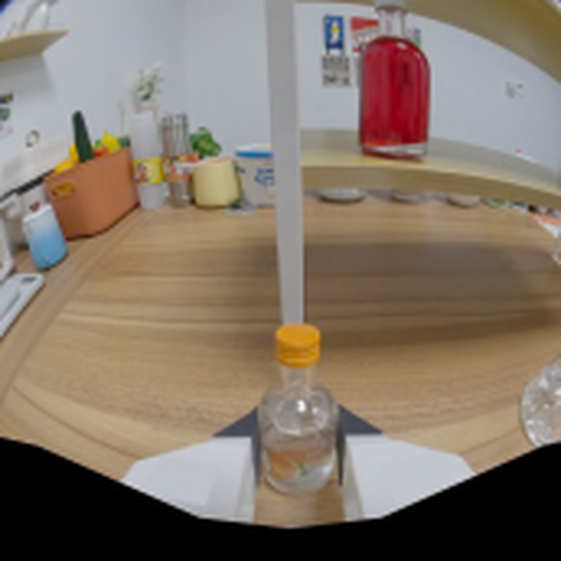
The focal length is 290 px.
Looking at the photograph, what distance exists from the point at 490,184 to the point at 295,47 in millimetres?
112

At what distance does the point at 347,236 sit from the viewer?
1.340 feet

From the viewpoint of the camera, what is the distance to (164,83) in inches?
49.27

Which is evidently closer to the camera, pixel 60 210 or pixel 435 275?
pixel 435 275

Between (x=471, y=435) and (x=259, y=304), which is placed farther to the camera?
(x=259, y=304)

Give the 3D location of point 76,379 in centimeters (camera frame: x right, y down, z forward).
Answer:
(-19.2, 9.5, 20.3)

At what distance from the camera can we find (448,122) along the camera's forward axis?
1.529m

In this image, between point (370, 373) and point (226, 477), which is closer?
point (226, 477)

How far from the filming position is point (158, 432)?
0.171m

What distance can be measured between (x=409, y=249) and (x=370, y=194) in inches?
9.92

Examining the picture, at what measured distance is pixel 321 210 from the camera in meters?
0.500

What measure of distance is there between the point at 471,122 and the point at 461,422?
223.0 cm

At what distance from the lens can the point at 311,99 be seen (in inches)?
61.75

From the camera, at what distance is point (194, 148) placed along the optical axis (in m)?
1.142

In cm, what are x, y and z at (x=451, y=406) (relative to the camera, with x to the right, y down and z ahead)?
(12.8, 9.6, 17.1)

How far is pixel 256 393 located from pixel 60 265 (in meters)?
0.433

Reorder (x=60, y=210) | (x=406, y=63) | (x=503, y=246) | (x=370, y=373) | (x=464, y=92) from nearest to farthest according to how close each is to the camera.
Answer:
1. (x=406, y=63)
2. (x=370, y=373)
3. (x=503, y=246)
4. (x=60, y=210)
5. (x=464, y=92)

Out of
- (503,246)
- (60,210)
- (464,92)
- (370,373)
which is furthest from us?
(464,92)

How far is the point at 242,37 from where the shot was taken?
1.321 meters

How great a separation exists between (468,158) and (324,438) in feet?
0.639

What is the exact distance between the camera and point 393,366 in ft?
0.697

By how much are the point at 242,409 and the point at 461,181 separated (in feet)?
0.650

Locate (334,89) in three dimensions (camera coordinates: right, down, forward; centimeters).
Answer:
(33.7, -123.0, 151.4)
